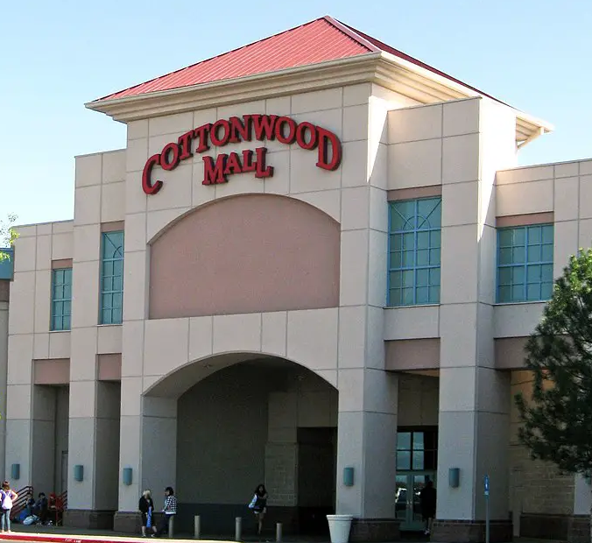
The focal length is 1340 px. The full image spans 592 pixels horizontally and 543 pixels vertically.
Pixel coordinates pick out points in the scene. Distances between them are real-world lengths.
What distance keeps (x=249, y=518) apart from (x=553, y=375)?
19737 millimetres

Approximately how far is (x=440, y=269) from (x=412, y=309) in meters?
1.43

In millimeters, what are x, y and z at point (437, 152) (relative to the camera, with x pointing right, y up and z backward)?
(4010, 3364, -38075)

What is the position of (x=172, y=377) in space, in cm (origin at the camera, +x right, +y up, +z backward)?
(-392, -334, -4231)

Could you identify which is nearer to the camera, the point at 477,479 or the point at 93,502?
the point at 477,479

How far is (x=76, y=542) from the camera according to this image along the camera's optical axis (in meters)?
37.6

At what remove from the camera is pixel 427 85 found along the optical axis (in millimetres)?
40164

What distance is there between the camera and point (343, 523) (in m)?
36.9

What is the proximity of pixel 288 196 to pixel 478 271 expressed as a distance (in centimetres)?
641

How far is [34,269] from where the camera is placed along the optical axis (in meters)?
47.8

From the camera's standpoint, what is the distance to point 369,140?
38.4 metres

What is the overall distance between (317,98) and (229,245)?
5.34 meters

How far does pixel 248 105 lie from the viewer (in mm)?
40994

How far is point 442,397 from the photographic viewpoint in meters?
37.4

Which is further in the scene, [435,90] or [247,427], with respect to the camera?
[247,427]

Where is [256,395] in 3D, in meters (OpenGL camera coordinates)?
(-1.45, -4.51, -48.75)

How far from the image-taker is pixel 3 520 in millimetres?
42651

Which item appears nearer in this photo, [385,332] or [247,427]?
[385,332]

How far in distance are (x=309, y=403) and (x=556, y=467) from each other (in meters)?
11.0

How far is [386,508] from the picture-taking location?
1501 inches

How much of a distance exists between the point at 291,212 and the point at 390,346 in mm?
5054
